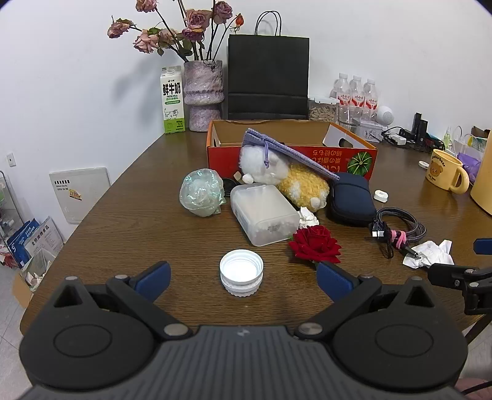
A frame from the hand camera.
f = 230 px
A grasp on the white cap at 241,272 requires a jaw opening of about 0.041 m.
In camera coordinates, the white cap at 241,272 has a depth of 0.211 m.
